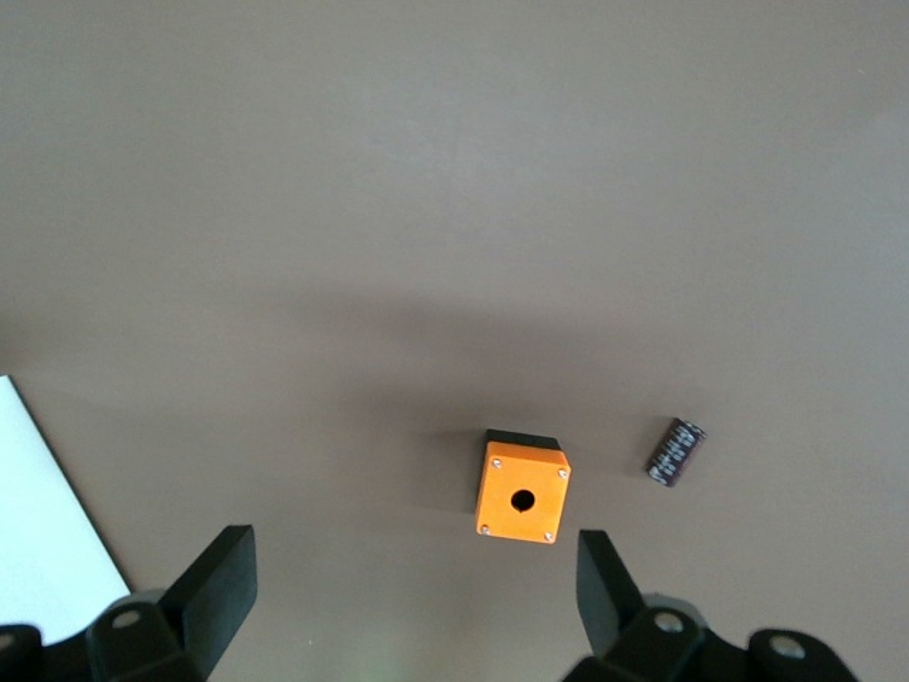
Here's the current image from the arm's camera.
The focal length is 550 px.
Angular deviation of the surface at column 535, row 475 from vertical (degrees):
88
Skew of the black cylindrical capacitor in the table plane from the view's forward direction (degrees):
26
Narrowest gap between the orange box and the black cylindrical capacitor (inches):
3.5
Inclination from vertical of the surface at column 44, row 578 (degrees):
7
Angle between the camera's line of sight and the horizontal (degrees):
77
